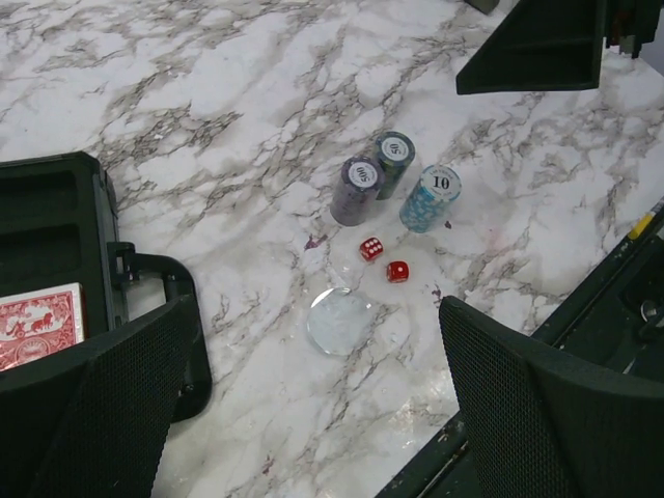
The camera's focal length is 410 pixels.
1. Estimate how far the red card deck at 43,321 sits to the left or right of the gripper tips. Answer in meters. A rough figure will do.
left: 0.20 m
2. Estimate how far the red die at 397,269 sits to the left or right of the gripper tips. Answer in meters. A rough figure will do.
right: 0.07 m
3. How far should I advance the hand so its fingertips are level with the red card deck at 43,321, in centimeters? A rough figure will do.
around 7 cm
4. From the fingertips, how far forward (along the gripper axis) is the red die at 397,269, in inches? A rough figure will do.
around 6 in
